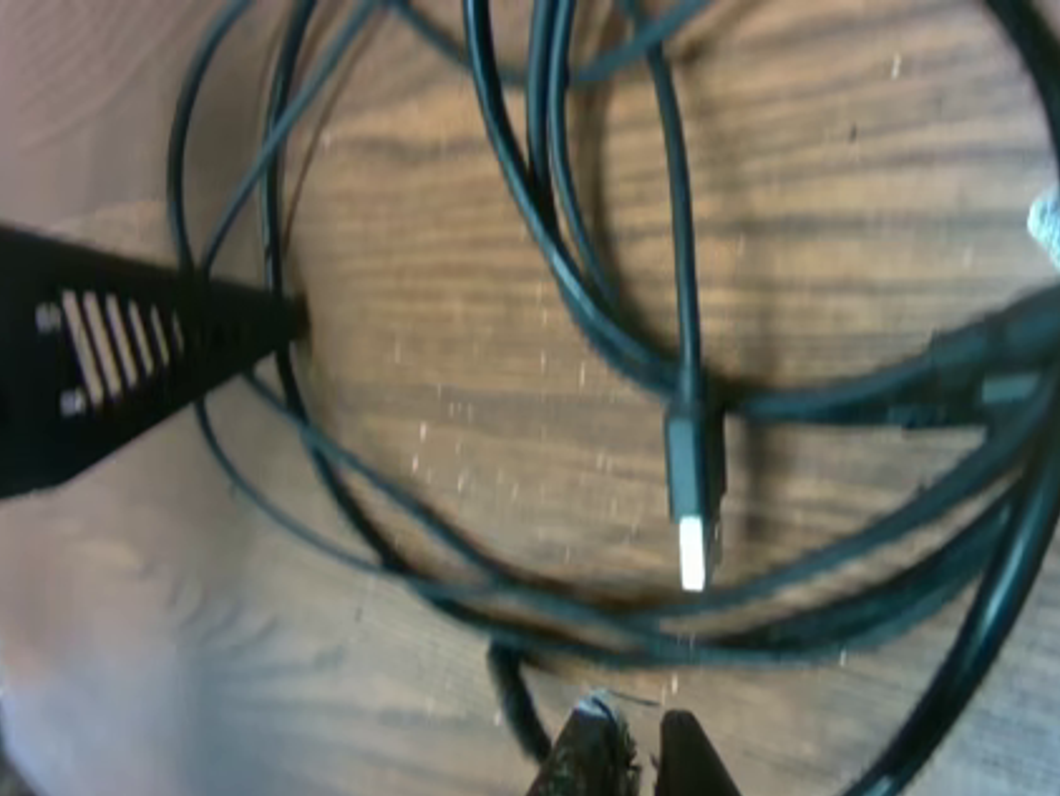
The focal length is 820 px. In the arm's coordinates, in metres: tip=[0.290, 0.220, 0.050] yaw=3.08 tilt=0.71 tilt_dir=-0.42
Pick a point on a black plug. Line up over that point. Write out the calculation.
Black plug: at (696, 432)
Where the gripper would land: (869, 601)
Offset right in the picture ≈ -0.027 m
Offset up in the picture ≈ 0.028 m
Picture right, in the arm's axes = (cos(yaw), sin(yaw)) = (cos(3.08), sin(3.08)) = (-0.998, 0.062)
Picture up, in the arm's axes = (-sin(yaw), cos(yaw)) = (-0.062, -0.998)
Move = offset right × picture right + offset up × picture up = -0.027 × (-0.998, 0.062) + 0.028 × (-0.062, -0.998) = (0.025, -0.030) m
Goal = tip + move = (0.290, 0.220) + (0.025, -0.030) = (0.315, 0.190) m
Length of the move = √(0.025² + (-0.030)²) = 0.039 m
Lined up to begin with (within 0.02 m)? 0.039 ≥ 0.02, so no
